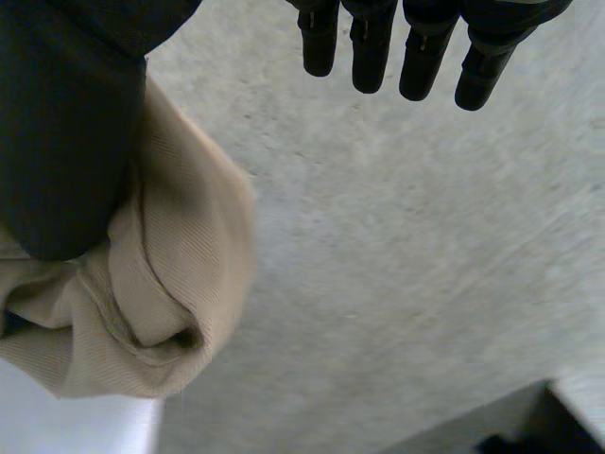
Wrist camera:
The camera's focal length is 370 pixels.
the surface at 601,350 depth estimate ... 35.1 inches
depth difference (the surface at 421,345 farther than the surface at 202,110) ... 11.5 inches
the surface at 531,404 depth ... 37.8 inches
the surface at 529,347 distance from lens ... 33.1 inches
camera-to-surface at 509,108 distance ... 21.7 inches
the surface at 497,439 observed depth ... 40.0 inches
